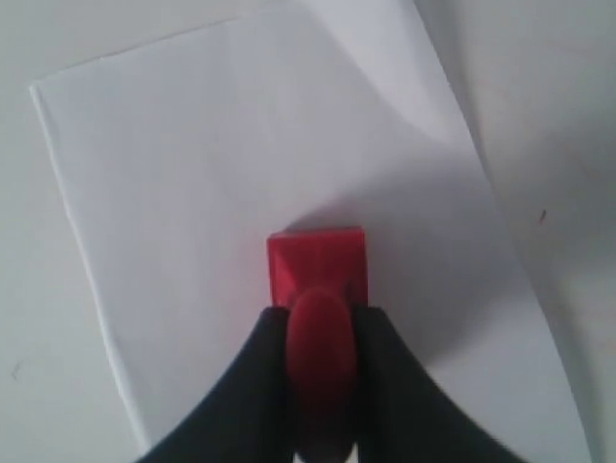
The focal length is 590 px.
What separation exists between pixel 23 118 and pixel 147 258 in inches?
1.64

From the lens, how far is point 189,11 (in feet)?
0.428

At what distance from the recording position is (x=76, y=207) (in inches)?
5.31

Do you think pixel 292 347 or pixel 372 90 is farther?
pixel 372 90

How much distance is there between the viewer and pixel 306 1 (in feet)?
0.423

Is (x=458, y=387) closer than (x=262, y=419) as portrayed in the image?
No

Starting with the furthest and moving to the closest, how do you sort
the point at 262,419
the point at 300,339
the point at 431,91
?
the point at 431,91
the point at 300,339
the point at 262,419

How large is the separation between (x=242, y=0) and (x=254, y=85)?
0.062 feet

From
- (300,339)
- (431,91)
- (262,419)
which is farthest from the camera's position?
(431,91)

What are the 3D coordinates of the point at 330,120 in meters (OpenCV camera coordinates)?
(0.005, -0.025, 0.131)

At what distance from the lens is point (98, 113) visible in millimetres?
133

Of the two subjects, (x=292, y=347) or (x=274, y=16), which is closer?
(x=292, y=347)

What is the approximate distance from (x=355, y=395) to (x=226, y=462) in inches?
1.33

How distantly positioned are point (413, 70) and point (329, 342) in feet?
0.209

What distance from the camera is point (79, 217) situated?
13.5 cm

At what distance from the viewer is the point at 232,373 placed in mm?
92

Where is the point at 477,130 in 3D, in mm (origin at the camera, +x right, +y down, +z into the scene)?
(37, -22, 129)

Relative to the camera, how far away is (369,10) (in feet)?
0.419

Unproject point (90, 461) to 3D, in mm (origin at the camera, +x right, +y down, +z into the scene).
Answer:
(-49, 52, 140)

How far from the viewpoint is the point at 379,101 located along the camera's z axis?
0.427 ft

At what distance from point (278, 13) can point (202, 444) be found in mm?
92

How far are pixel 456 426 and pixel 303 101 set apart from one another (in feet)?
0.256

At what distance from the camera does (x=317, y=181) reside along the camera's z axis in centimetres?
13.3
